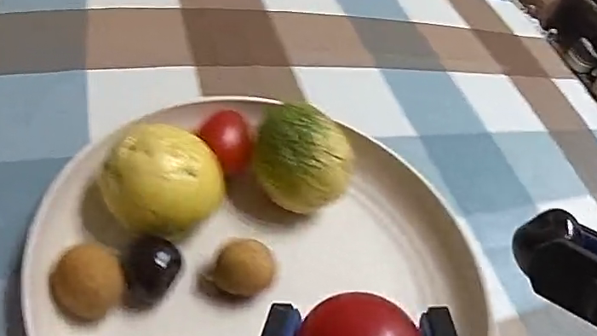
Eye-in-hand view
<question>What's the z-distance of the plate from the camera?
A. 0.42 m
B. 0.28 m
C. 0.19 m
D. 0.13 m</question>
<answer>B.</answer>
<question>Does the green fruit seen at (304, 159) fit in 0.02 m of space side to side?
A. No
B. Yes</question>
<answer>A.</answer>
<question>How far is the plate seen at (389, 235) located from the yellow fruit seen at (162, 182)?
A. 0.04 m
B. 0.23 m
C. 0.13 m
D. 0.07 m</question>
<answer>C.</answer>
